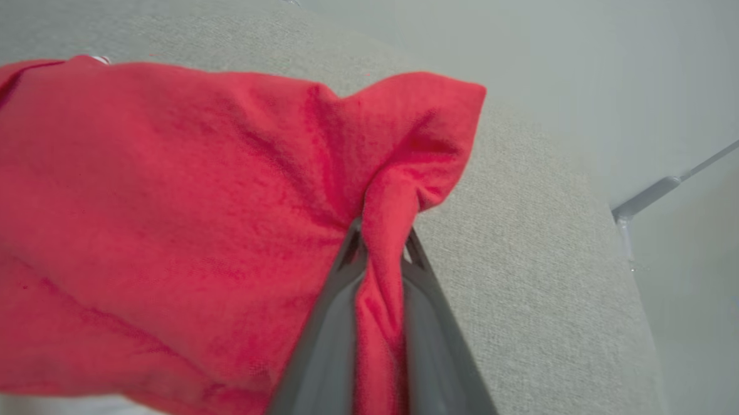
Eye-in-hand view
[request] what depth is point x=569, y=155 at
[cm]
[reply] 35.0 centimeters
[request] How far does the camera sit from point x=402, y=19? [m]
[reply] 0.578 meters
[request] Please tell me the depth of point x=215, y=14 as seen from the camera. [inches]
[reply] 10.1 inches
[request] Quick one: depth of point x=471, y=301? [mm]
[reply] 190 millimeters
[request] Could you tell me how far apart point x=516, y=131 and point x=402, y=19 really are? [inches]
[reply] 15.2 inches
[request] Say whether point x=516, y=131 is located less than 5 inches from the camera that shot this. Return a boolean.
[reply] false
